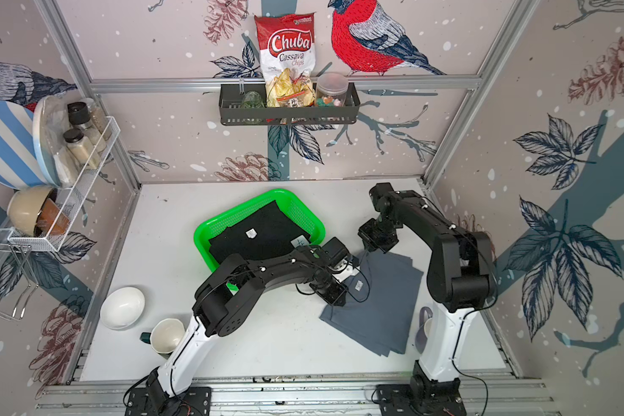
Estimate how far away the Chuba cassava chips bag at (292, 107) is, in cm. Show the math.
Edge pixels: (268, 107), (317, 107)
Actual size ≈ 14.2 cm
Size in pixels = 317 - 268 = 49 px
Focal length ≈ 310 px
Depth = focal length * actual size / size in pixels = 310 * 14.2 / 49 = 89.8 cm
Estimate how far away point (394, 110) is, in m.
1.06
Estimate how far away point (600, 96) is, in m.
0.63
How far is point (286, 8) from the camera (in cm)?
82.8
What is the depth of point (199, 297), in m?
0.59
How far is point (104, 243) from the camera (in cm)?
107.0
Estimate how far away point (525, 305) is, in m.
0.82
